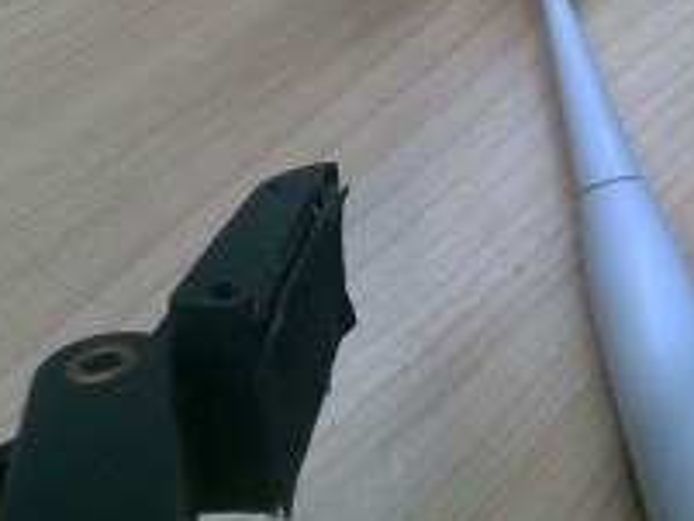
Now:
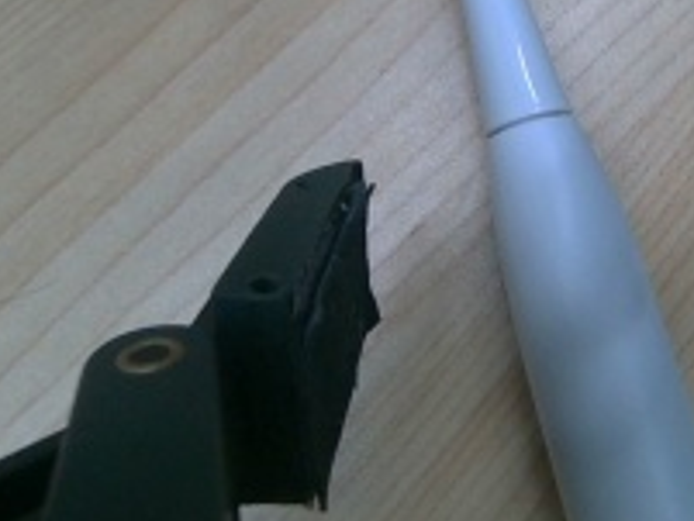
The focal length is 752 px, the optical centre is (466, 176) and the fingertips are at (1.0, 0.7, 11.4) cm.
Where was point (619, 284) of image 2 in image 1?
[682, 307]
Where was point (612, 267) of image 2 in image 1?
[676, 295]
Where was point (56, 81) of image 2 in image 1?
[246, 146]
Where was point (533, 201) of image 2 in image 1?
[614, 245]
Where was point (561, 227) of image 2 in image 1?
[635, 263]
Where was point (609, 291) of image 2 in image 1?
[673, 311]
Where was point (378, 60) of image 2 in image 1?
[491, 140]
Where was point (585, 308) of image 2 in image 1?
[655, 321]
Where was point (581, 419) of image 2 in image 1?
[654, 405]
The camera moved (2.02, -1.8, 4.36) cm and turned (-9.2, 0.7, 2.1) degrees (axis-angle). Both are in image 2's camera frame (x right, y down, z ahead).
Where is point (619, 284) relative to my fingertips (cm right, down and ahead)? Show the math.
Same point in image 1: (682, 307)
Lens distortion: small
Corrected for the turn = (682, 307) rotated by (9.2, -0.7, -2.1) degrees = (672, 177)
Shift in y = 177 − 284 = -107 px
Pixels from centre = 177 − 176 = 1 px
Depth = (focal length × move down − pixels from centre × move ahead) ÷ shift = (752 × (-1.8) − 1 × 4.36) ÷ (-107) = (-1353.6 − 4.36) ÷ (-107) = -1357.96 ÷ (-107) = 12.7 cm
Right of the camera = (x − centre x) × depth ÷ focal length = (619 − 466) × 12.7 ÷ 752 = 2.6 cm
Down from the camera = (y − centre y) × depth ÷ focal length = (284 − 176) × 12.7 ÷ 752 = 1.8 cm
Offset = (right, down, depth) − fingertips = (2.6, 1.8, 12.7) − (1.0, 0.7, 11.4) = (1.6, 1.1, 1.3) cm
Would closing now pinch that exact spot? maybe
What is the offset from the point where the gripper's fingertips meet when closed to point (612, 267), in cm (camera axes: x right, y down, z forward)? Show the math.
Same point in image 1: (676, 295)
Lens distortion: small
Corrected for the turn = (676, 295) rotated by (9.2, -0.7, -2.1) degrees = (666, 166)
Shift in y = 166 − 267 = -101 px
Pixels from centre = 166 − 176 = -10 px
Depth = (focal length × move down − pixels from centre × move ahead) ÷ shift = (752 × (-1.8) − (-10) × 4.36) ÷ (-101) = (-1353.6 − (-43.6)) ÷ (-101) = -1310 ÷ (-101) = 13.0 cm
Right of the camera = (x − centre x) × depth ÷ focal length = (612 − 466) × 13.0 ÷ 752 = 2.5 cm
Down from the camera = (y − centre y) × depth ÷ focal length = (267 − 176) × 13.0 ÷ 752 = 1.6 cm
Offset = (right, down, depth) − fingertips = (2.5, 1.6, 13.0) − (1.0, 0.7, 11.4) = (1.5, 0.9, 1.6) cm
Would closing now pinch that exact spot? maybe
